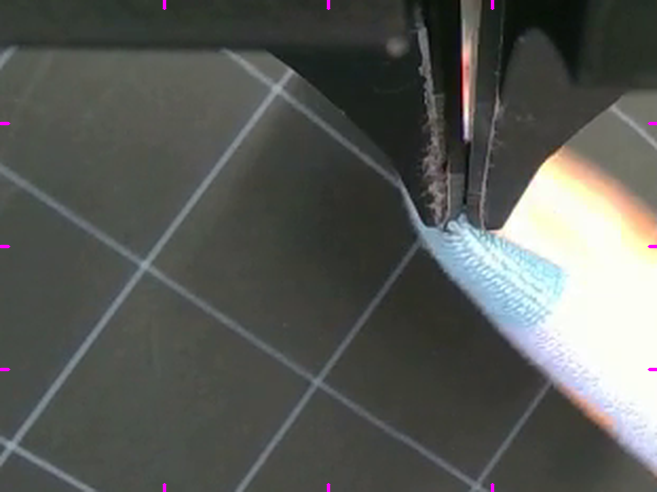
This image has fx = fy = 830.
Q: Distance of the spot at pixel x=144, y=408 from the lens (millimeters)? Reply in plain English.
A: Around 425 mm.
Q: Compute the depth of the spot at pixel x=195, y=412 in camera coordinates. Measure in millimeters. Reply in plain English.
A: 428 mm, roughly.
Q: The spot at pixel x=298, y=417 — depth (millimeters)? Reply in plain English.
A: Estimated at 435 mm.
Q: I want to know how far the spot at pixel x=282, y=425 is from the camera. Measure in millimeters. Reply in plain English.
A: It's about 434 mm away.
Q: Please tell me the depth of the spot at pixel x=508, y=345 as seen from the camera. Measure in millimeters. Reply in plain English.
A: Estimated at 450 mm.
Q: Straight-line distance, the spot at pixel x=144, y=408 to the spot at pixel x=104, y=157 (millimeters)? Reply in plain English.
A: Approximately 124 mm.
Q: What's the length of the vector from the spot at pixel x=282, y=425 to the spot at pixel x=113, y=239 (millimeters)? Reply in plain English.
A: ~125 mm
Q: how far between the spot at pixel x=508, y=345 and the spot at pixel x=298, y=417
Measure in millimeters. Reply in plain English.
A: Around 121 mm, point to point.
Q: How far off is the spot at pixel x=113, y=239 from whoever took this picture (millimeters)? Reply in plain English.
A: It's about 420 mm away.
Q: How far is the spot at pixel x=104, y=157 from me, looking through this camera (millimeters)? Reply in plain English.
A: Depth: 419 mm.
